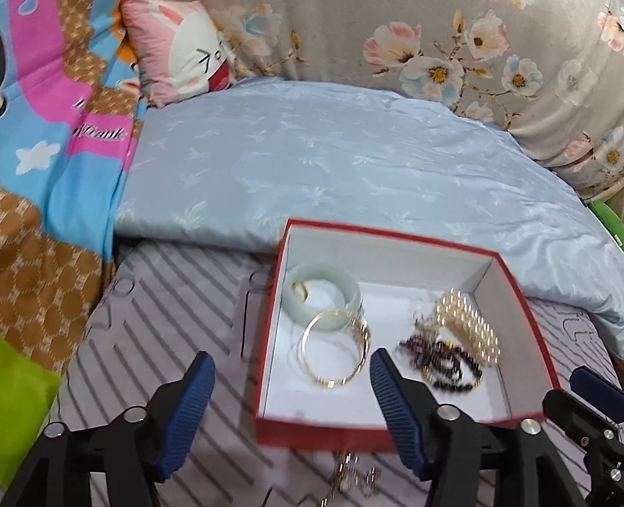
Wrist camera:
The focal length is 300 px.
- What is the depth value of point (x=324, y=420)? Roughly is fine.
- 19 cm.
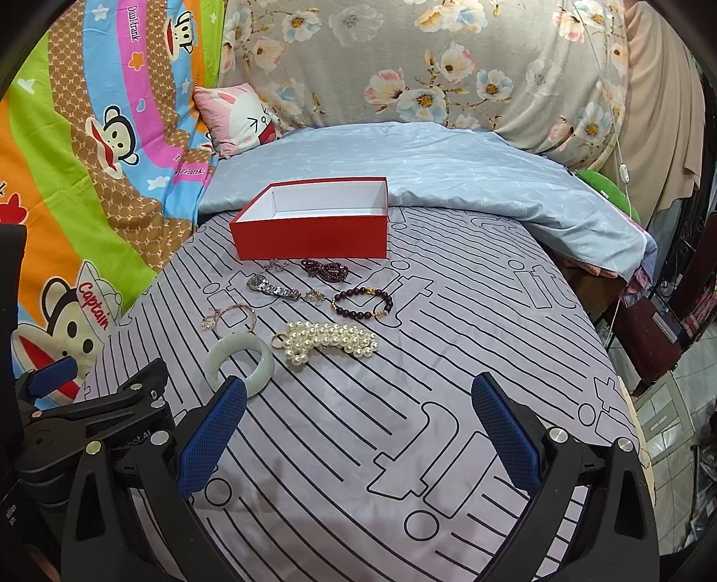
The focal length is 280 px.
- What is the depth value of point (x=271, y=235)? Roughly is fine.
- 37 cm.
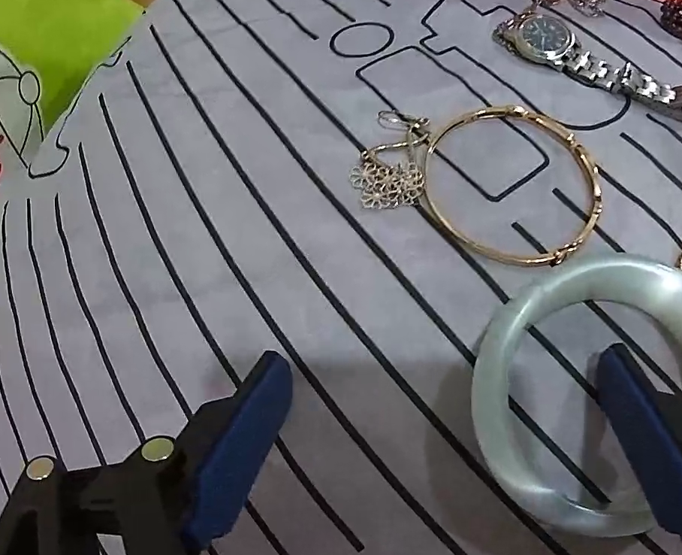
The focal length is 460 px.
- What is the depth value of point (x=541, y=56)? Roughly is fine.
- 15 cm.
